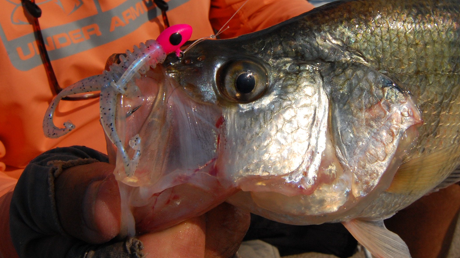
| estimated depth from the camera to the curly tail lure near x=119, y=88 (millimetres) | 161 |
